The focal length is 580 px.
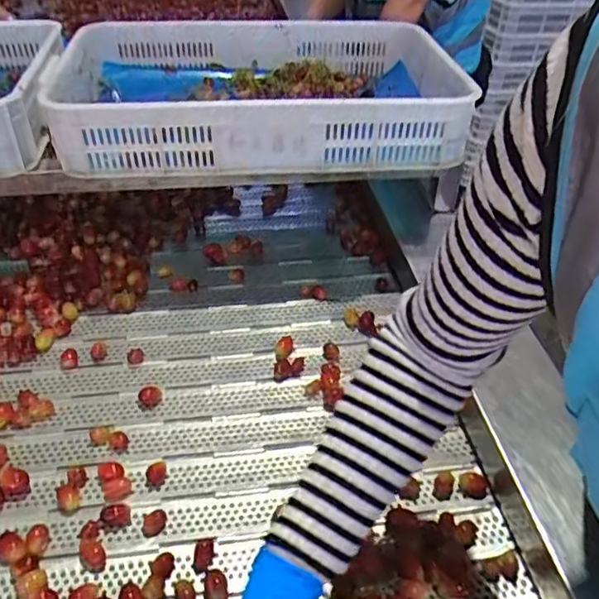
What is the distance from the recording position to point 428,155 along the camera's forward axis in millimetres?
841

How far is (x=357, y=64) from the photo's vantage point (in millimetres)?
1101

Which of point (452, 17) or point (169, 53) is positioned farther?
point (452, 17)

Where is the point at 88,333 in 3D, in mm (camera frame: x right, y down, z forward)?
(-294, 48, 813)

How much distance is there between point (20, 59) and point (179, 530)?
0.96 meters

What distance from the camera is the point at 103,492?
608 millimetres

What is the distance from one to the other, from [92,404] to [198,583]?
26.8 cm

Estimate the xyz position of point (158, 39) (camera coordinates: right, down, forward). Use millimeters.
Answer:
(-247, -456, 1021)

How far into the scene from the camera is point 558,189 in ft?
0.91

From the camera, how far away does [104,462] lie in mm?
654

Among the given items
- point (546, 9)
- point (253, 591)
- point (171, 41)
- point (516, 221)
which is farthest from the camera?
point (546, 9)

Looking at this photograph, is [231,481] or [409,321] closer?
[409,321]

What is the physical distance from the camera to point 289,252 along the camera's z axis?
3.261ft

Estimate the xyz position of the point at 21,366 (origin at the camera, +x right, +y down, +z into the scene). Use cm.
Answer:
(-36.0, 8.6, 75.4)

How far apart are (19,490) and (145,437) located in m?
0.14

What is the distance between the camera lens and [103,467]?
630mm

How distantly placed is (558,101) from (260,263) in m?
0.71

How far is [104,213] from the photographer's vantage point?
106.8 cm

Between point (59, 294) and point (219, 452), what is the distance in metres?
0.37

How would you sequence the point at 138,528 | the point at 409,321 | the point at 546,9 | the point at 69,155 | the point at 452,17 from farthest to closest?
the point at 546,9, the point at 452,17, the point at 69,155, the point at 138,528, the point at 409,321

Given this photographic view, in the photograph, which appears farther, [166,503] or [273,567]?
[166,503]

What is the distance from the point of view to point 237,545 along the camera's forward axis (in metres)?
0.58

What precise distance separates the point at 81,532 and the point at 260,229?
24.44 inches
